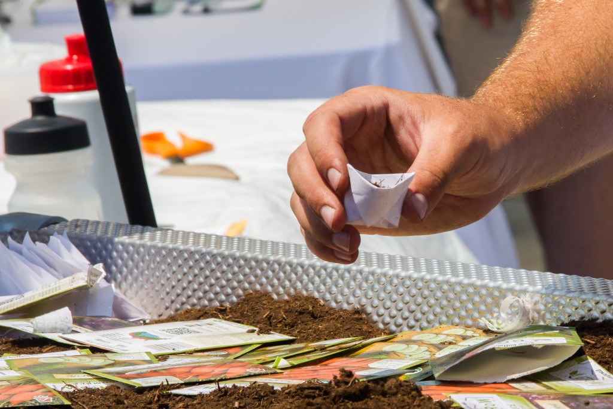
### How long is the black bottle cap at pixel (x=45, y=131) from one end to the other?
around 2.5 inches

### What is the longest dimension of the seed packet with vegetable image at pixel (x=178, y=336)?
It's about 5.9 inches long.

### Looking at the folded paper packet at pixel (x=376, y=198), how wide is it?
Something like 1.5 inches.

